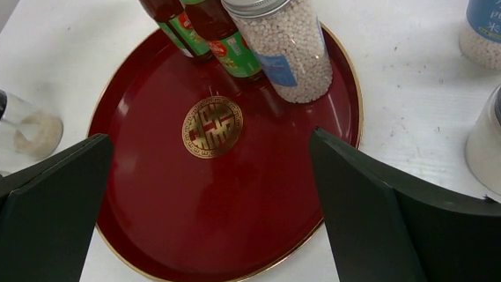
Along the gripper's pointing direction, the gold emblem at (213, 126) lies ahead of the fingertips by 0.129 metres.
